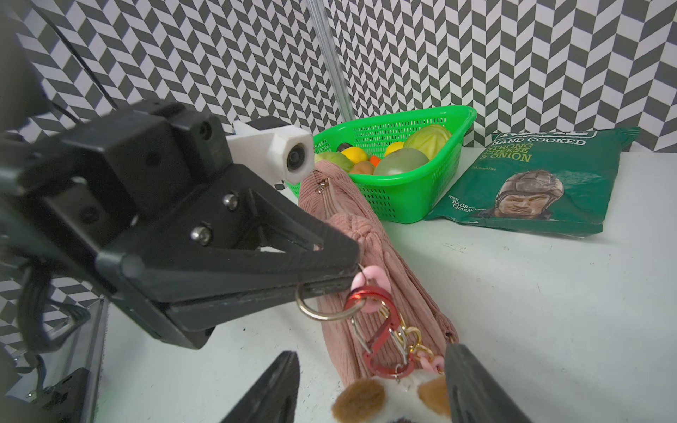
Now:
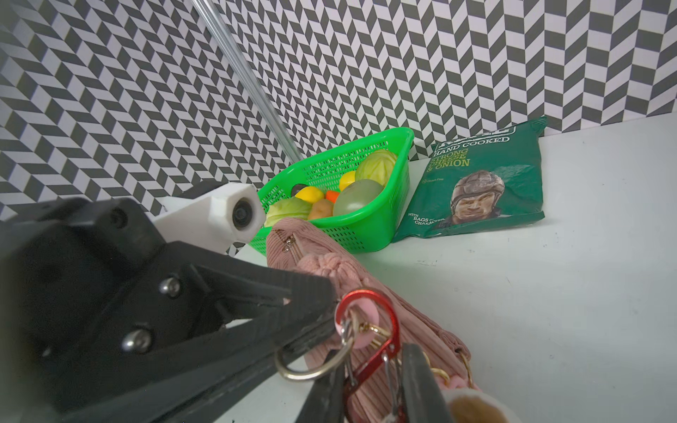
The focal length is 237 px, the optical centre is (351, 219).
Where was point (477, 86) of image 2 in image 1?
[564, 77]
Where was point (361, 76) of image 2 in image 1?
[435, 43]
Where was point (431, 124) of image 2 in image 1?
[498, 111]
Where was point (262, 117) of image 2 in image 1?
[327, 69]
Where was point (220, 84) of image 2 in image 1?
[295, 26]
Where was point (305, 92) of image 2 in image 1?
[373, 51]
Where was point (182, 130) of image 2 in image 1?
[252, 65]
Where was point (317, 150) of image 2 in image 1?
[371, 115]
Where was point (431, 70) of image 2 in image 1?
[515, 49]
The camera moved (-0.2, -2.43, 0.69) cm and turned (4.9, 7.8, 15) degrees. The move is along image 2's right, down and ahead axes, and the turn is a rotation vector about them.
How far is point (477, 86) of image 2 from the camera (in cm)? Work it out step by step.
Match in image 1: (564, 77)
Lens distortion: small, but non-square pixels can throw off triangulation
Estimated depth: about 40.8 cm
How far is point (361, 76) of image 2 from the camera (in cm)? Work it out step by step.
Match in image 1: (435, 43)
Lens distortion: small, but non-square pixels can throw off triangulation
Estimated depth: about 49.5 cm
